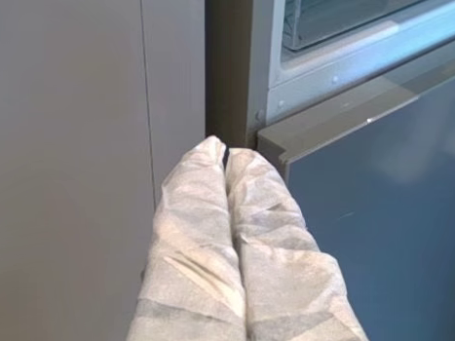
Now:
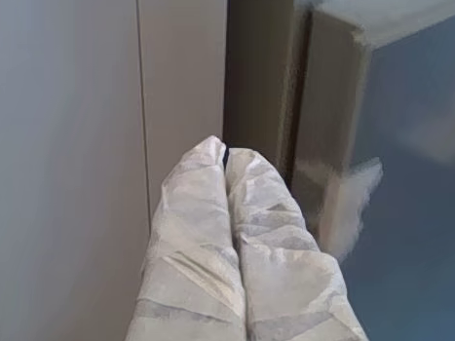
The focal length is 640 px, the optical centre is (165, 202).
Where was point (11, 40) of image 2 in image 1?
[79, 169]
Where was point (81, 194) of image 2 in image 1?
[115, 247]
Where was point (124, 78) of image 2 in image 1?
[142, 180]
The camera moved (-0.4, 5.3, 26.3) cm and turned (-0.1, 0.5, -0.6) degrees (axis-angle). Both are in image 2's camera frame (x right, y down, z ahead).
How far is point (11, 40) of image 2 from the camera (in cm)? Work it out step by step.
Match in image 1: (79, 169)
Lens distortion: small
With the camera's turn undone = (79, 169) rotated by (0.1, -0.5, 0.6) degrees = (74, 167)
Disparity in y = 167 − 40 = 127 px
Pixels from centre = 167 − 202 = -35 px
Depth = (focal length × move down − pixels from centre × move ahead) / disparity = (640 × 5.3 − (-35) × 26.3) / 127 = (3392 − (-920.5)) / 127 = 4312.5 / 127 = 34.0 cm
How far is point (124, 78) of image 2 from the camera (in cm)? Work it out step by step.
Match in image 1: (142, 180)
Lens distortion: small
With the camera's turn undone = (142, 180) rotated by (0.1, -0.5, 0.6) degrees = (137, 179)
Disparity in y = 179 − 78 = 101 px
Pixels from centre = 179 − 202 = -23 px
Depth = (focal length × move down − pixels from centre × move ahead) / disparity = (640 × 5.3 − (-23) × 26.3) / 101 = (3392 − (-604.9)) / 101 = 3996.9 / 101 = 39.6 cm
